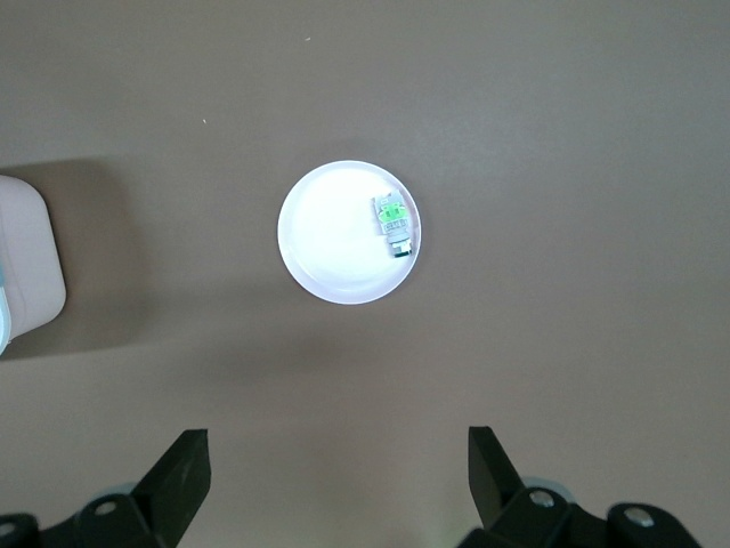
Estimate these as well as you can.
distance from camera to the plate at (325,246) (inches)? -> approx. 23.0 in
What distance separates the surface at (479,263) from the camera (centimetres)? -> approx. 58.6 cm
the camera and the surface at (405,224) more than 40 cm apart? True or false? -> true
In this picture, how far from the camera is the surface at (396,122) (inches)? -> approx. 22.1 in
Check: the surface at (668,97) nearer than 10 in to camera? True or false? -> false
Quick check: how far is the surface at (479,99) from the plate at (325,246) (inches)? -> approx. 10.6 in
